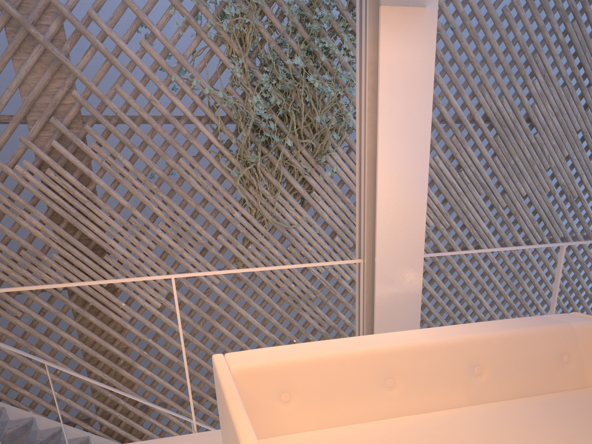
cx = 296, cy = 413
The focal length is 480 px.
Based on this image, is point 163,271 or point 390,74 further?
point 163,271

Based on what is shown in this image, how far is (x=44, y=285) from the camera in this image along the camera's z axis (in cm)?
126

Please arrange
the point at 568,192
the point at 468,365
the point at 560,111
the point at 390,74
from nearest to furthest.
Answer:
the point at 468,365
the point at 390,74
the point at 560,111
the point at 568,192

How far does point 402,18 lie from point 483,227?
2.37 metres

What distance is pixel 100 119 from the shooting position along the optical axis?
2284 mm

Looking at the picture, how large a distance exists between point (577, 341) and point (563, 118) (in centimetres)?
291

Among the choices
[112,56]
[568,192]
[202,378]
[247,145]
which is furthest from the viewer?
[568,192]

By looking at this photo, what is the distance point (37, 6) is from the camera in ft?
6.91

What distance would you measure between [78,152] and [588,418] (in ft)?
8.37

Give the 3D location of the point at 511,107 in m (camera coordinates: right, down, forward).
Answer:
(1.37, -1.94, 3.01)

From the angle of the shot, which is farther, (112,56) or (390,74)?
(112,56)

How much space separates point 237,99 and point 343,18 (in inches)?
28.3

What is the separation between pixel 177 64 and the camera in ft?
7.75

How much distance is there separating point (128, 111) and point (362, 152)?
3.03 m

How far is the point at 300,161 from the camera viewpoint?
100 inches

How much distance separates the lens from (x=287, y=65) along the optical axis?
2.48 m

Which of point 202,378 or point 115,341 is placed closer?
point 115,341

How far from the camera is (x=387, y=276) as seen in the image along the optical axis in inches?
54.3

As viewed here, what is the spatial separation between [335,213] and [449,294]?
40.8 inches

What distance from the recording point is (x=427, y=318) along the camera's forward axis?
11.0 ft

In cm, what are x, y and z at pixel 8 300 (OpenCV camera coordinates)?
(-146, -57, 242)

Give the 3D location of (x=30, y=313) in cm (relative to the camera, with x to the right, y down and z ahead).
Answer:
(-138, -52, 247)

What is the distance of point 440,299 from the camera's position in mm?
3334
